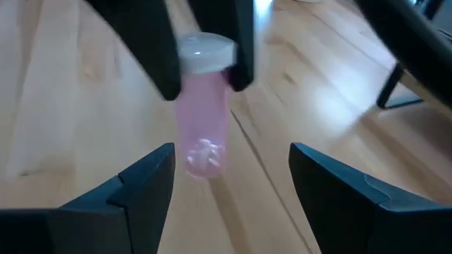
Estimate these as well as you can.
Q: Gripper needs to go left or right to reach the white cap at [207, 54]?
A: left
